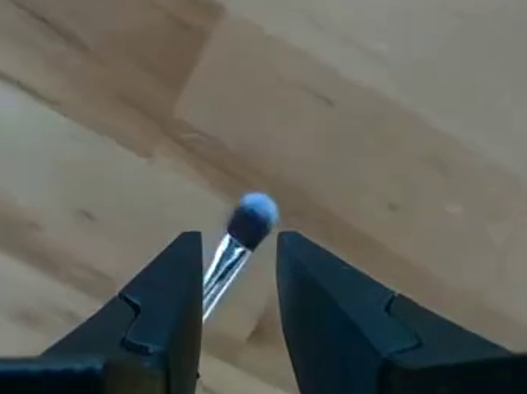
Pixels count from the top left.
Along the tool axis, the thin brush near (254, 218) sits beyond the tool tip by 25 millimetres.
